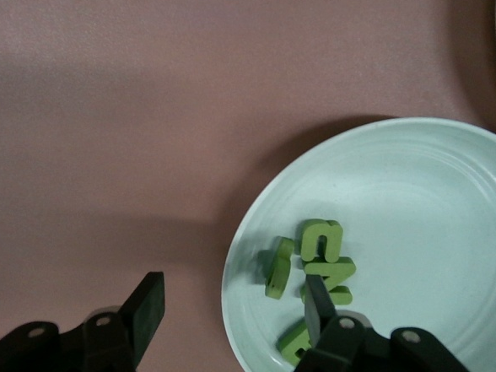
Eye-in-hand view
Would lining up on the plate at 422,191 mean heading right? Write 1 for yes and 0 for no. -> 1
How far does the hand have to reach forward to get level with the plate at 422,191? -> 3.0 cm
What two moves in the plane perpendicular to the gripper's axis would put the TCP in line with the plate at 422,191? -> right: 10.8 cm, up: 4.9 cm
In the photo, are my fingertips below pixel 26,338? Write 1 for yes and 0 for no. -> 0
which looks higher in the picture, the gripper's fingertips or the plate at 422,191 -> the plate at 422,191
